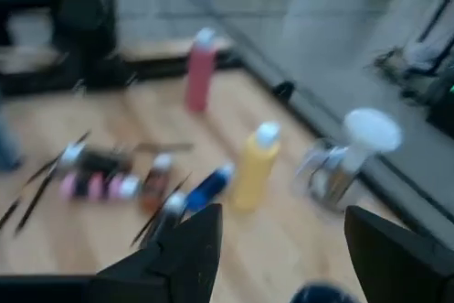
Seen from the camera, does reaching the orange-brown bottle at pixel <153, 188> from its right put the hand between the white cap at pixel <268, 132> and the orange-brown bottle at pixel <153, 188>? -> yes
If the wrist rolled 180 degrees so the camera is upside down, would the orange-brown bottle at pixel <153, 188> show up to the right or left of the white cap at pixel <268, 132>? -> right
